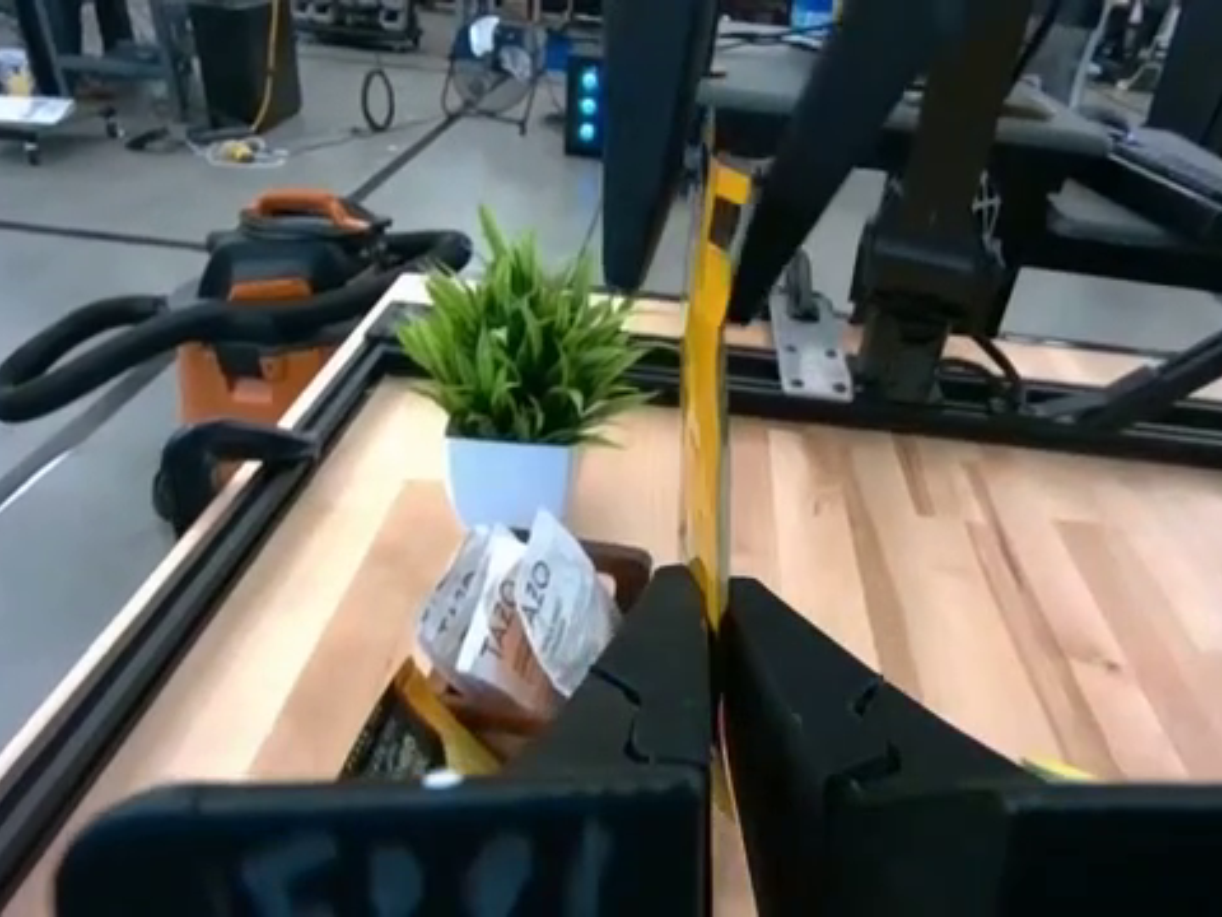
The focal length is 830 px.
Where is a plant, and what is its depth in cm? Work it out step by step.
Location: (523, 347)
Edge pixels: (430, 276), (611, 417)
Size in the image = sqrt((611 - 430)^2 + (417 - 276)^2) = 229 px
Real size: about 10.9 cm
Distance from the camera = focal length * real size / size in the image = 830 * 10.9 / 229 = 39.5 cm
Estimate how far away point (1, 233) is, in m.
2.760
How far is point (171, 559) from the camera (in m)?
0.408
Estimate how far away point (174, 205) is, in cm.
304.6
